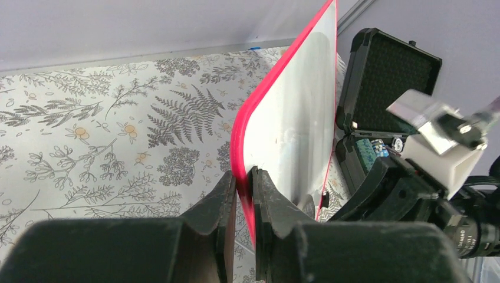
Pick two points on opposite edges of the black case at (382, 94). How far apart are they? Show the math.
True size ~ 35.0 cm
Endpoints: (349, 191), (401, 41)
Apparent size = sqrt((401 - 349)**2 + (191 - 41)**2) = 159 px
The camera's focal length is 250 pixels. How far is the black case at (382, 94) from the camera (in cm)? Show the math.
Depth = focal length * true size / apparent size = 250 * 35.0 / 159 = 55.0 cm
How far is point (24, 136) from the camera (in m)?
0.284
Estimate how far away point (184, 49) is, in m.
0.475
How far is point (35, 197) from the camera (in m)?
0.266
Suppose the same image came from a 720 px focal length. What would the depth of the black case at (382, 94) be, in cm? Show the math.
Depth = focal length * true size / apparent size = 720 * 35.0 / 159 = 158.5 cm
